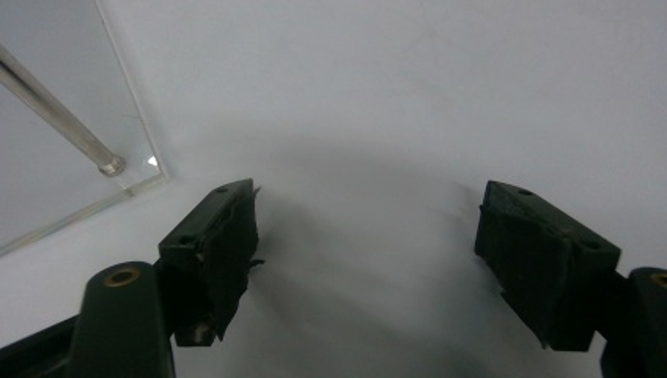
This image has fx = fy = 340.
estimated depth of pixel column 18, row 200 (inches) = 5.6
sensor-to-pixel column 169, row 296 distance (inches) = 2.8
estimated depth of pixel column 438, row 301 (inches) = 5.1
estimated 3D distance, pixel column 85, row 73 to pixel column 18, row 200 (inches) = 2.7
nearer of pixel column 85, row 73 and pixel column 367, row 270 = pixel column 367, row 270
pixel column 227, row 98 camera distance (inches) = 6.4
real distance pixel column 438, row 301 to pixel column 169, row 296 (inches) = 3.8
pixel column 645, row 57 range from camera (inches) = 6.9
